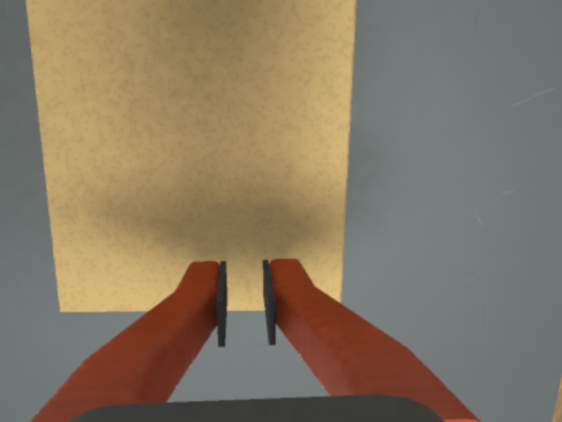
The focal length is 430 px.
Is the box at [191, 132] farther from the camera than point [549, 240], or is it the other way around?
point [549, 240]
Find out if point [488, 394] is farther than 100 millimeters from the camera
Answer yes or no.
yes
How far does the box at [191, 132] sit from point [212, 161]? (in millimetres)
12 millimeters
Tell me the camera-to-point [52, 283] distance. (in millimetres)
190 millimeters
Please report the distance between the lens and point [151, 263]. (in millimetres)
148 millimeters
